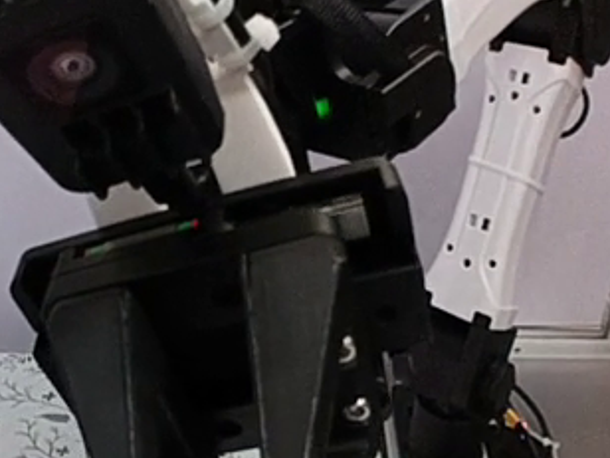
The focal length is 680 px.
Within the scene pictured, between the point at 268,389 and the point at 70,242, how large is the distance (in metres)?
0.071

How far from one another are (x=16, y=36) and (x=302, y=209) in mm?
76

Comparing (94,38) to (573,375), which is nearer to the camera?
(94,38)

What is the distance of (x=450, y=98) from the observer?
0.274 meters

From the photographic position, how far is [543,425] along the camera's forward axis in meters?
0.572

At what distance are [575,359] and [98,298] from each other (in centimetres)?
65.4

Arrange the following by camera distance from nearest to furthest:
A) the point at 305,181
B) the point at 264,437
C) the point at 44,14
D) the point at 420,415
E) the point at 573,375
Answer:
the point at 44,14 < the point at 264,437 < the point at 305,181 < the point at 420,415 < the point at 573,375

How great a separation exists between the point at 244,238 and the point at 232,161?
0.073 ft

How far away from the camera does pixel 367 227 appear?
15.9 cm

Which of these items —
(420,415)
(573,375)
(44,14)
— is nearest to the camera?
(44,14)

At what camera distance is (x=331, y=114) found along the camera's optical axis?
25.2 cm

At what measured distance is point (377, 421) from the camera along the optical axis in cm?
16.2

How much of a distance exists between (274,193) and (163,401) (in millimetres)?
54

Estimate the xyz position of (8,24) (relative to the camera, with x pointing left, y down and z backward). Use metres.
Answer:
(0.042, -0.031, -0.090)

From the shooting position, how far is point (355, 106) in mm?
246

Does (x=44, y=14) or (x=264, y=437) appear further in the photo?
(x=264, y=437)

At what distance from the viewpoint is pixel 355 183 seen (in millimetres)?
158

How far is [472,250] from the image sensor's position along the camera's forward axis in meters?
0.457

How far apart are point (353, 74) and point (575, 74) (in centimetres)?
26.1

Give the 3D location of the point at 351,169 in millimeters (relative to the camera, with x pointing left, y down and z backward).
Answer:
(-11, -14, -159)

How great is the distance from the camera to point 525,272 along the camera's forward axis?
0.714 m

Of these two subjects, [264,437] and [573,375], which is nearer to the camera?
[264,437]

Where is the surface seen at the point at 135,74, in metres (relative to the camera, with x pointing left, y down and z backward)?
(0.027, -0.026, -0.106)
